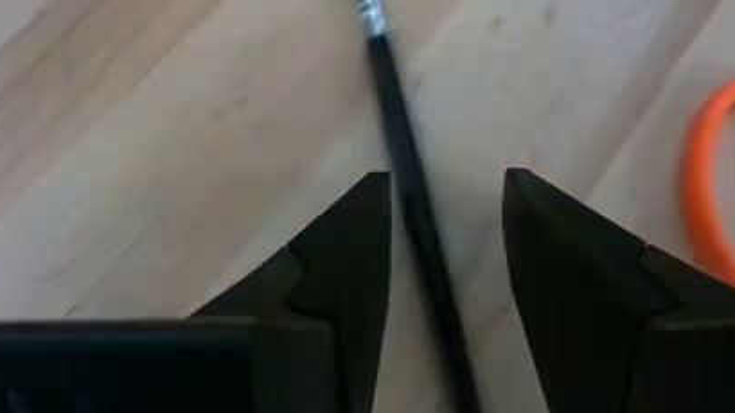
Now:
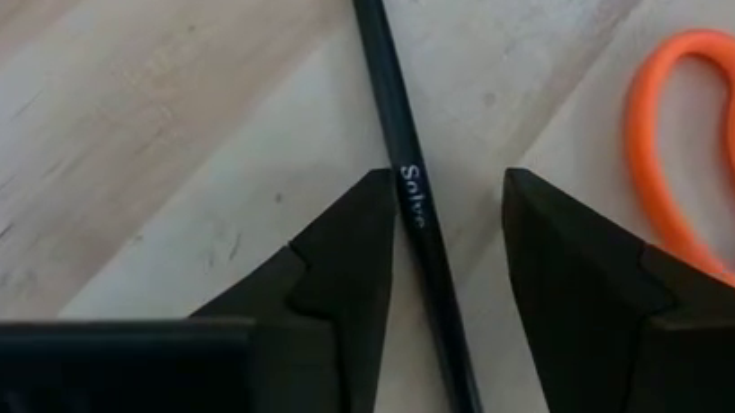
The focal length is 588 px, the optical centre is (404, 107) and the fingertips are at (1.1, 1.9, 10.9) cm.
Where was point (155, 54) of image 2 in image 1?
[212, 132]
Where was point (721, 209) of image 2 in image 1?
out of view
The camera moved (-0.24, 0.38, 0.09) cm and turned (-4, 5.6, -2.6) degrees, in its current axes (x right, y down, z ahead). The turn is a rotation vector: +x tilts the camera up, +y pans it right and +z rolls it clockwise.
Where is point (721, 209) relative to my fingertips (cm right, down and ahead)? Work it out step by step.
In image 1: out of view, so can't triangulate
Estimated depth ≈ 10.8 cm
Right of the camera = (x - centre x) · depth / focal length = (721 - 404) · 10.8 / 588 = 5.8 cm
Down from the camera = (y - centre y) · depth / focal length = (209 - 107) · 10.8 / 588 = 1.9 cm
Offset = (right, down, depth) - fingertips = (5.8, 1.9, 10.8) - (1.1, 1.9, 10.9) = (4.7, 0.0, -0.1) cm
Would the fingertips close on that exact spot? maybe
